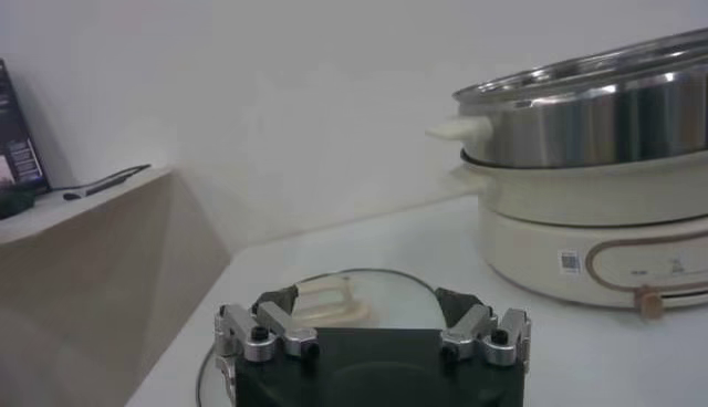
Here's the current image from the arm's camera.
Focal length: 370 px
Q: Guess how far the steamer located at <603, 112> is from the lens. [m]
A: 0.291
Q: Guess how far the cover located at <376, 290> is from the lens. [m]
A: 0.488
Q: Guess how far point <492, 231> is from the lens. [m]
A: 0.426
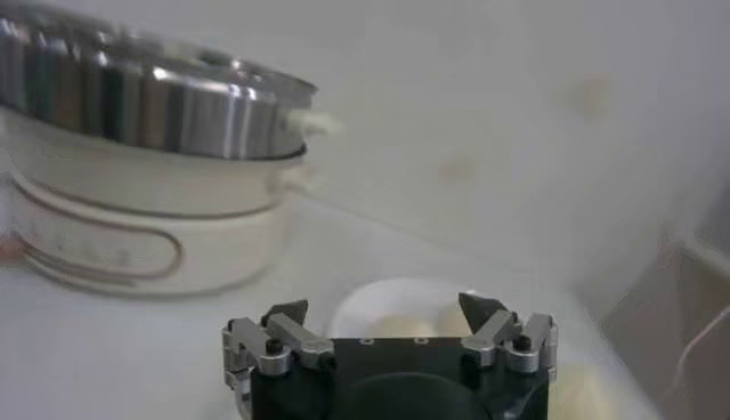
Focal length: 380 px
Q: Guess how far point <31, 362> is from the lens. [m]
A: 0.239
Q: Guess how far point <418, 244> is from the lens. [m]
A: 0.690
Q: Guess how far point <357, 46> is from the lens. [m]
A: 0.651
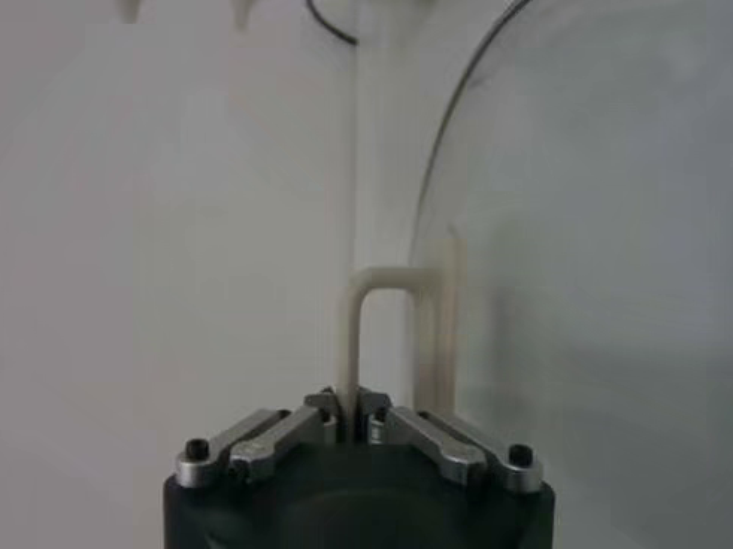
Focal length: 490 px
Q: Guess how far the cream handle located at <387, 320> is from the lens. [m]
A: 0.407
Q: Guess how far point <294, 218> is from the lens. [m]
A: 0.544
Q: Guess how far point <333, 212> is from the lens. [m]
A: 0.552
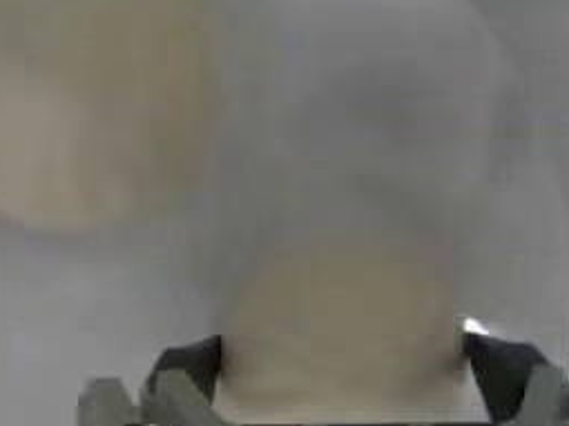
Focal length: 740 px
Q: Guess how far point <10, 386> is from the lens. [m]
A: 0.218
Q: Guess how far point <23, 155> is from the lens. [m]
A: 0.212
Q: Guess how far point <425, 175> is from the lens. [m]
A: 0.238
